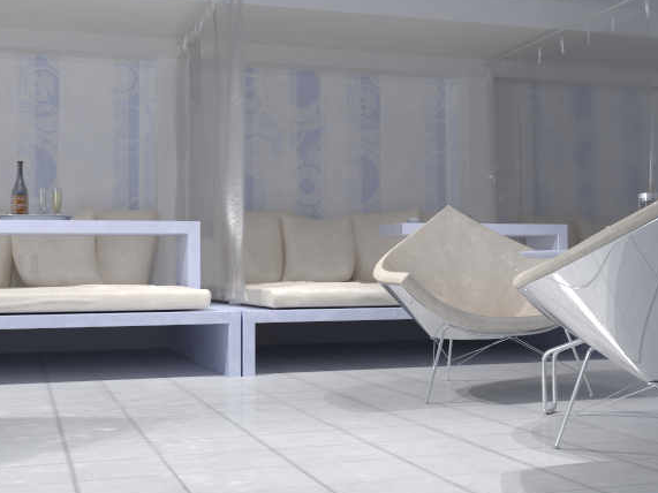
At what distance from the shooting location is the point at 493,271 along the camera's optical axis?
13.9ft

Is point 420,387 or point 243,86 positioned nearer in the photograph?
point 420,387

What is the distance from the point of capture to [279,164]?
7.07 metres

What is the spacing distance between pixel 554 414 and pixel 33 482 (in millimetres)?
1715

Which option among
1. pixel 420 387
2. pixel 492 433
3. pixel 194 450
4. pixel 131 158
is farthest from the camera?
pixel 131 158

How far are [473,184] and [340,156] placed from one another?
3.19 feet

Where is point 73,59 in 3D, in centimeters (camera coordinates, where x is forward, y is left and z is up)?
(669, 166, 122)

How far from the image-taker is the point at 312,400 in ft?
12.5

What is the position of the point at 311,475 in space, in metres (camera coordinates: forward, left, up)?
(2.42, 0.04, -0.54)

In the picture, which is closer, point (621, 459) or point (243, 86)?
point (621, 459)

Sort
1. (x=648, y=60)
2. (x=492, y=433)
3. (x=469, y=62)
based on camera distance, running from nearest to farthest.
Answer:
1. (x=492, y=433)
2. (x=648, y=60)
3. (x=469, y=62)

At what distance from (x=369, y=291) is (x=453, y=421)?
5.55 ft

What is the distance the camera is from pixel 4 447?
2.88 metres

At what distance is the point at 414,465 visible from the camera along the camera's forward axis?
2507mm

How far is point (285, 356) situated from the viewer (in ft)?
19.1

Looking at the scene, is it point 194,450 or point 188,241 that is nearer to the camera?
point 194,450

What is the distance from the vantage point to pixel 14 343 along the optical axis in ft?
20.9

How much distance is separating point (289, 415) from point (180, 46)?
352 centimetres

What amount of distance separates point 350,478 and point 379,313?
2545 mm

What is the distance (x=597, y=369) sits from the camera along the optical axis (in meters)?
4.85

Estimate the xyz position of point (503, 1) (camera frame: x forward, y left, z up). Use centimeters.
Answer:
(627, -108, 152)

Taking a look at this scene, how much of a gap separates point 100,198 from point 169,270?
0.66 metres

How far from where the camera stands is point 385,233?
6084 millimetres
